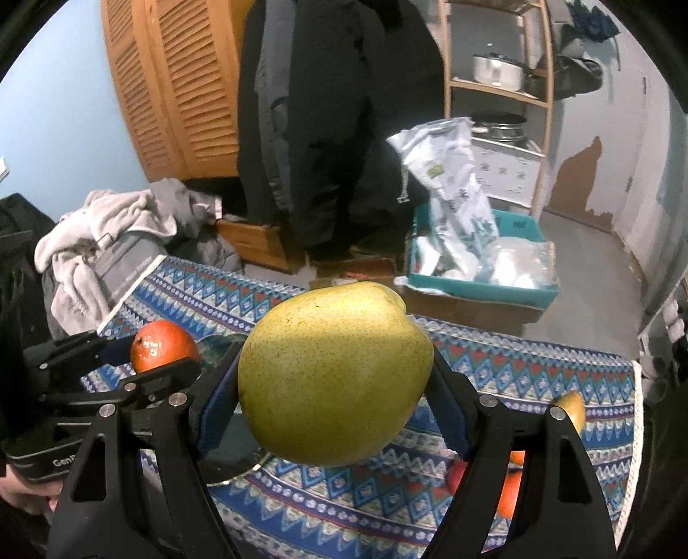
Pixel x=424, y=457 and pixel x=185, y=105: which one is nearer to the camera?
pixel x=424, y=457
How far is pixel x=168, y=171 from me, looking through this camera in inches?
35.2
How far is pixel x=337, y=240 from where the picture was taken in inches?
36.6
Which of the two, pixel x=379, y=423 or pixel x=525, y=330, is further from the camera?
pixel x=525, y=330
